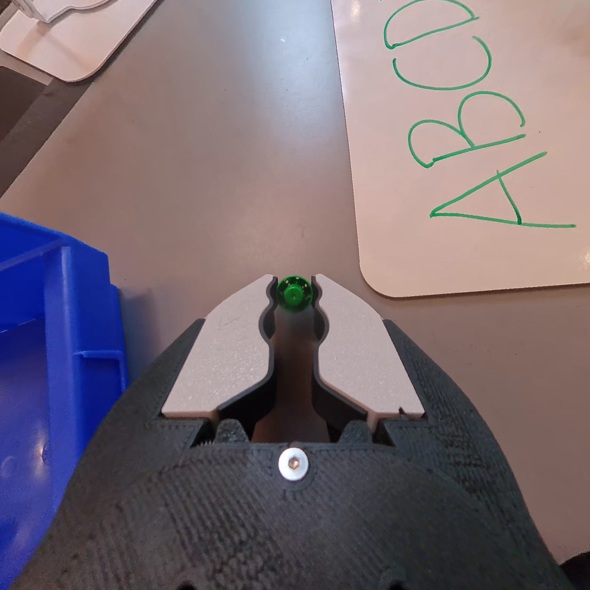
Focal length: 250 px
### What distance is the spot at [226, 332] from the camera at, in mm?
88

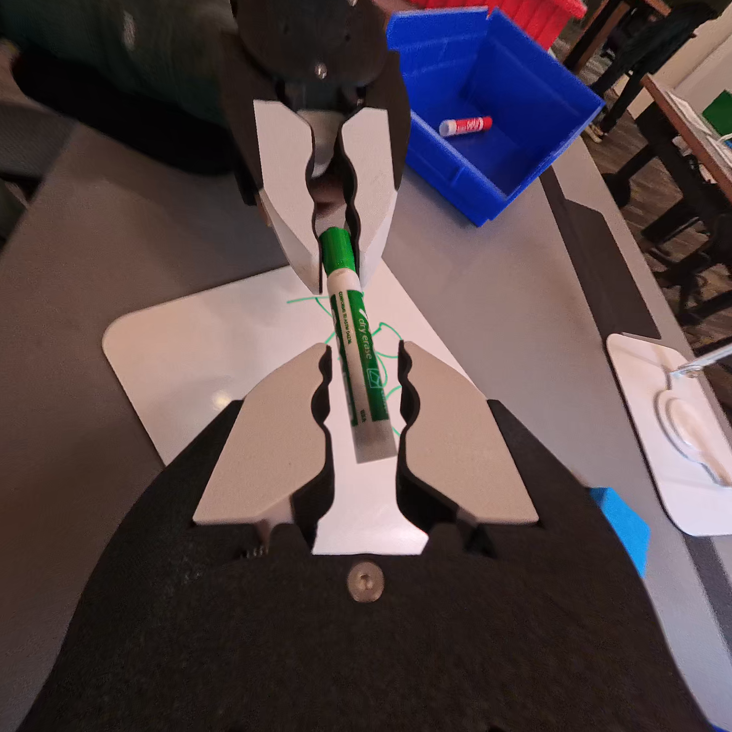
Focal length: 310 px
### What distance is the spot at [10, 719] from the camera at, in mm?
124

